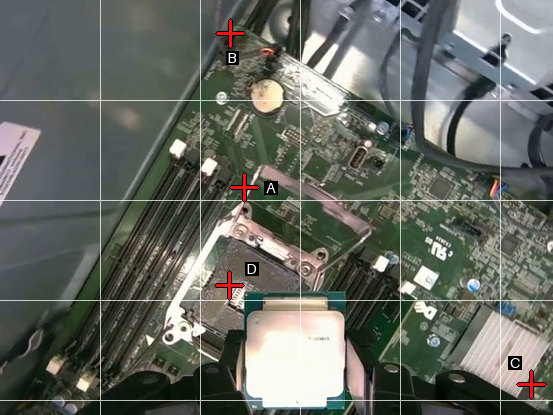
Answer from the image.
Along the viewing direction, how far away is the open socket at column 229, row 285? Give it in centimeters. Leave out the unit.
21.3
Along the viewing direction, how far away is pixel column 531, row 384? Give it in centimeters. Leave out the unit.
22.7
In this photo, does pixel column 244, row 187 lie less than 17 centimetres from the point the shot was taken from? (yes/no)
no
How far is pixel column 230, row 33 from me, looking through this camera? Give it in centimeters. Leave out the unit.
20.3
